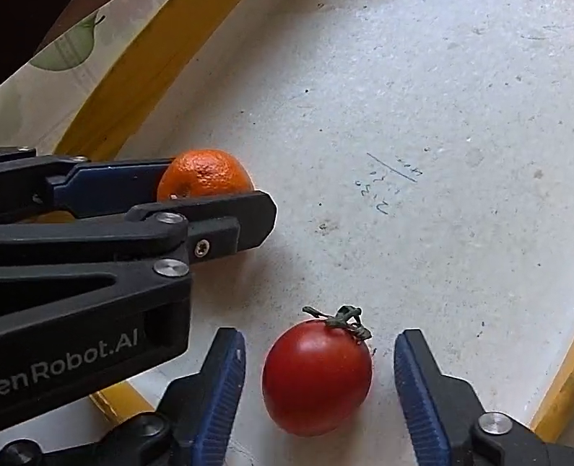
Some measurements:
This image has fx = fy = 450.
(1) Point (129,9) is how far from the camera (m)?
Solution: 0.245
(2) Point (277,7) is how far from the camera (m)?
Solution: 0.209
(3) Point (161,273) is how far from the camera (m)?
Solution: 0.079
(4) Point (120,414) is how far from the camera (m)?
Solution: 0.104
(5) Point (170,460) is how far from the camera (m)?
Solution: 0.073
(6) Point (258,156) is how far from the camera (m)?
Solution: 0.176
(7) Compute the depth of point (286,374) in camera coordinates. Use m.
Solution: 0.111
